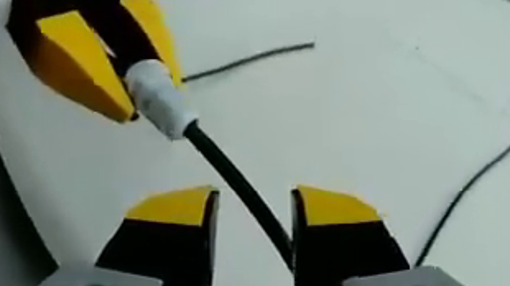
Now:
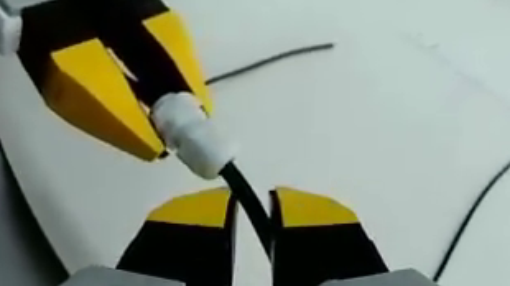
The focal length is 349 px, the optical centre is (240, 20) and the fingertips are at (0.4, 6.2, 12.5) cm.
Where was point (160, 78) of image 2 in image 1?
[134, 49]
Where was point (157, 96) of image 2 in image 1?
[130, 63]
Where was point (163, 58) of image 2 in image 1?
[137, 31]
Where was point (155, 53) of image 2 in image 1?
[130, 27]
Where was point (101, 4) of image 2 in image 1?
out of view
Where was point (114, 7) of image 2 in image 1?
out of view
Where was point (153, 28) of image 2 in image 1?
[130, 6]
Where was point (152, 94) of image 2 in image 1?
[126, 63]
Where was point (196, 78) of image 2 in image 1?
[167, 52]
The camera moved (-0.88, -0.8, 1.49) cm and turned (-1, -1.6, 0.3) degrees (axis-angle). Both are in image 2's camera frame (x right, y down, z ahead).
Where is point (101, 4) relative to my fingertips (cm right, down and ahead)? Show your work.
Match in image 1: out of view, so can't triangulate
Estimated depth ≈ 14.1 cm
Right of the camera ≈ -6.0 cm
Down from the camera ≈ -0.7 cm
Offset = (right, down, depth) − fingertips = (-6.0, -0.7, 14.1) − (0.4, 6.2, 12.5) = (-6.4, -6.9, 1.6) cm
If I closed now, would that point be between the fingertips? no
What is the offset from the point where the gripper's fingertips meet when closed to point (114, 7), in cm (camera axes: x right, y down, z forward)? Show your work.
Match in image 1: out of view, so can't triangulate
Estimated depth ≈ 14.0 cm
Right of the camera ≈ -5.3 cm
Down from the camera ≈ -0.5 cm
Offset = (right, down, depth) − fingertips = (-5.3, -0.5, 14.0) − (0.4, 6.2, 12.5) = (-5.7, -6.7, 1.5) cm
If I closed now, would that point be between the fingertips? no
